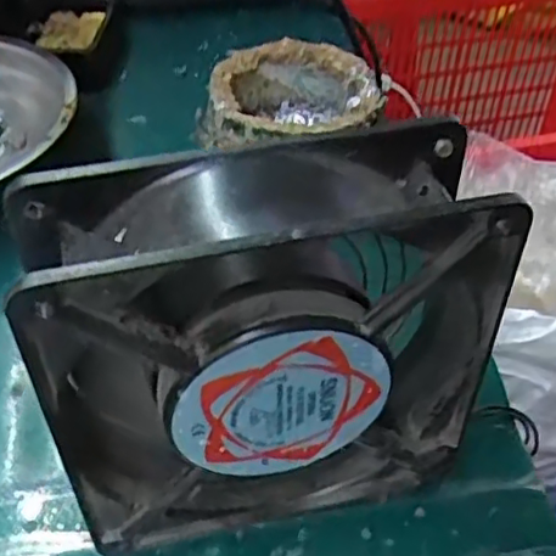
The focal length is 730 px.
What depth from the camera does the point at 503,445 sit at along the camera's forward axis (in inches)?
10.11

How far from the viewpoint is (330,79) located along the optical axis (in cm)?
39.1

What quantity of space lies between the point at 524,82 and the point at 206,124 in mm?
1382

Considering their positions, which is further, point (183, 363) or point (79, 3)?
point (79, 3)

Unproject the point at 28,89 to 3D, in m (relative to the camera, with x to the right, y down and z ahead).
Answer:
(-0.126, -0.095, 0.370)

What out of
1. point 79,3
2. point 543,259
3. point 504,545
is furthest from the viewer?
point 543,259

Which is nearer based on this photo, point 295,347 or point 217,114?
point 295,347

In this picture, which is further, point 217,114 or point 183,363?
point 217,114

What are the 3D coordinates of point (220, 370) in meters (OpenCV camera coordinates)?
(-0.014, 0.023, 0.179)

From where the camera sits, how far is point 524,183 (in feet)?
2.69

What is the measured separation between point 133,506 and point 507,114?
1.65 m

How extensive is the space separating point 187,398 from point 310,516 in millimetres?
81

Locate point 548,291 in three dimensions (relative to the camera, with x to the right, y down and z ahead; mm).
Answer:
(264, 13, 717)

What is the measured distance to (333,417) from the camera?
8.13 inches

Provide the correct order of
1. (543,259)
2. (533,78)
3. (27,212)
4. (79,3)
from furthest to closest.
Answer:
1. (533,78)
2. (543,259)
3. (79,3)
4. (27,212)

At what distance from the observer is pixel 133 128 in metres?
0.39

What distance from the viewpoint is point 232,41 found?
1.538ft

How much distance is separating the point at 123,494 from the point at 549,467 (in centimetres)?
65.5

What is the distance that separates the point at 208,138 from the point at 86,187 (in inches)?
7.08

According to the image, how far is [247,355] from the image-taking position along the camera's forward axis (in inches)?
7.03

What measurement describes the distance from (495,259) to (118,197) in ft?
0.31

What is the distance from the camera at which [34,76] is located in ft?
1.21

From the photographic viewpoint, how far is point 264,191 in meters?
0.18
